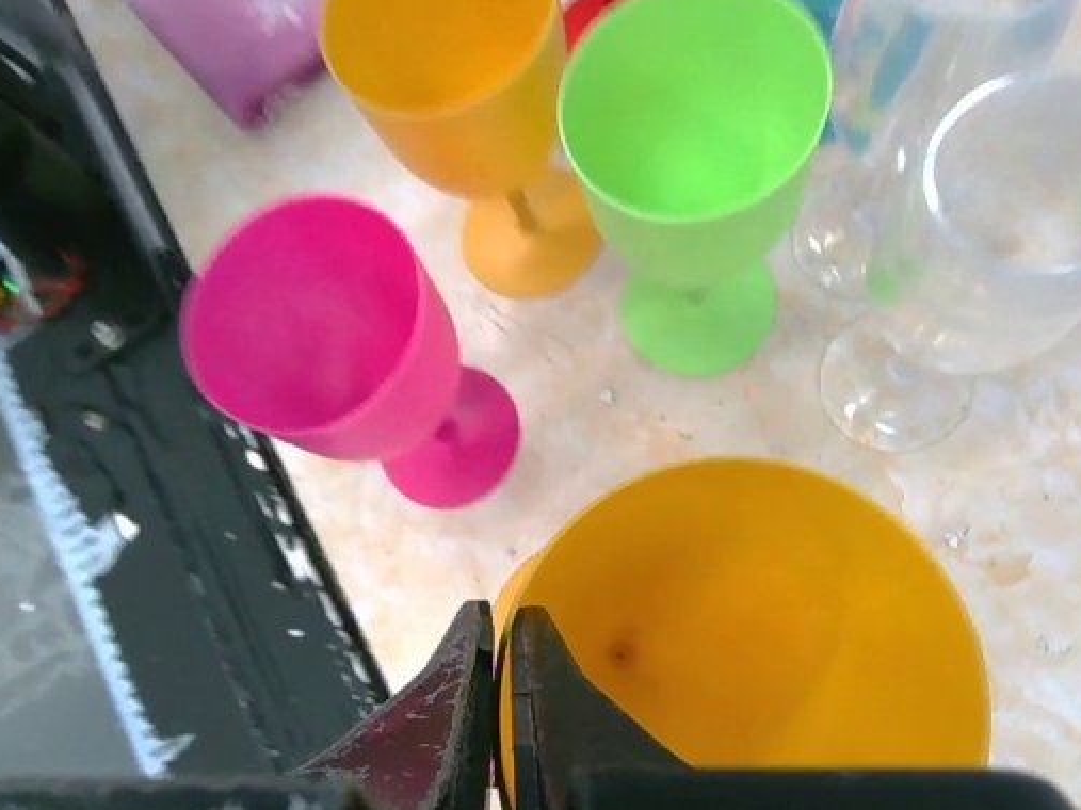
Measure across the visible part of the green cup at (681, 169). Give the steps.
Actual size ~ 7.7 cm
Edge pixels: (561, 138), (800, 200)
Size in the image = sqrt((800 - 561)**2 + (200 - 138)**2) = 247 px
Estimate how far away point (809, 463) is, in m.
0.389
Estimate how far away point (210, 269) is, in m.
0.278
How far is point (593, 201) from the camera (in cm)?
26.3
